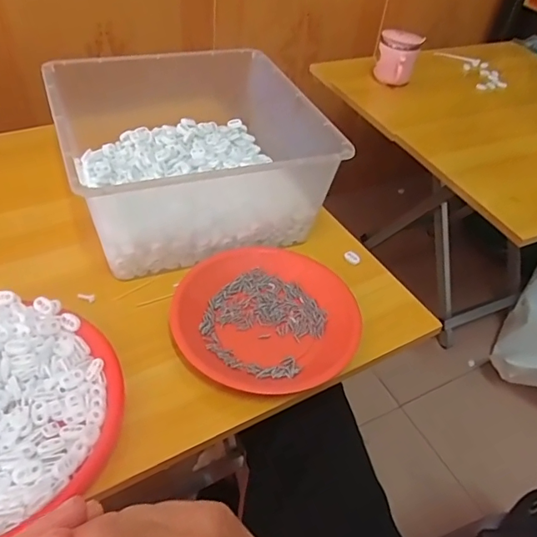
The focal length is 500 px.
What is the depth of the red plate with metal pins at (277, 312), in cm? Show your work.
Endpoints: (169, 320), (362, 320)
True span: about 20.9 cm
Span in pixels = 362 - 169 = 193 px
Depth = focal length * true span / span in pixels = 500 * 20.9 / 193 = 54.1 cm
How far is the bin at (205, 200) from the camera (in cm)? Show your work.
Endpoints: (61, 157), (353, 157)
True span: about 36.9 cm
Span in pixels = 353 - 61 = 292 px
Depth = focal length * true span / span in pixels = 500 * 36.9 / 292 = 63.2 cm
